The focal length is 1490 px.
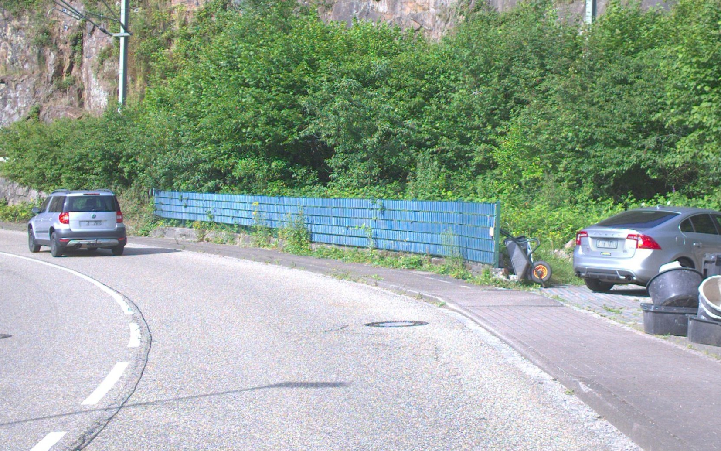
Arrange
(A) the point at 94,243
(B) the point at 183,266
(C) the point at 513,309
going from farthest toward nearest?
(A) the point at 94,243 → (B) the point at 183,266 → (C) the point at 513,309

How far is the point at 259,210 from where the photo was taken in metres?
39.9

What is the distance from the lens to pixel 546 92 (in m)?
34.2

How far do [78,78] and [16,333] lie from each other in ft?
166

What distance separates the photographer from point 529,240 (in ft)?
83.3

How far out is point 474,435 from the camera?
9923mm

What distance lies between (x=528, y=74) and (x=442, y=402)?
26.8 metres

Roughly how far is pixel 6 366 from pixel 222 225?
27.3m

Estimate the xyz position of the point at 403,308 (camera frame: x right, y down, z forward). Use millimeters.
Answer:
(596, 1149, 20788)

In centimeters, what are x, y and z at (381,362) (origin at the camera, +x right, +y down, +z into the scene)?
(20, 130, 1429)

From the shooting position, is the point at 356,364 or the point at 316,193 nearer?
the point at 356,364

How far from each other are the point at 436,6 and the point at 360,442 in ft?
151

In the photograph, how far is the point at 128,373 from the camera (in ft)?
44.6

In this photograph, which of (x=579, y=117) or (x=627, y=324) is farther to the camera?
(x=579, y=117)

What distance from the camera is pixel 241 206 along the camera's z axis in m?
41.0

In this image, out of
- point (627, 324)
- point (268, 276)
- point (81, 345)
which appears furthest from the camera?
point (268, 276)

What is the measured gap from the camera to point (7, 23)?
6997 cm

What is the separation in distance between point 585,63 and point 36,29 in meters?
40.1

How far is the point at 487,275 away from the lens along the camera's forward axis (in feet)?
83.3

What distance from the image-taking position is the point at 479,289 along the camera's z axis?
76.1ft

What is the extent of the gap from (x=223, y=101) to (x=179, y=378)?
29788mm

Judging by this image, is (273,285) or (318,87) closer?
(273,285)

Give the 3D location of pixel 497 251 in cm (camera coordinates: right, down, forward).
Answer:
(233, 44, 2547)
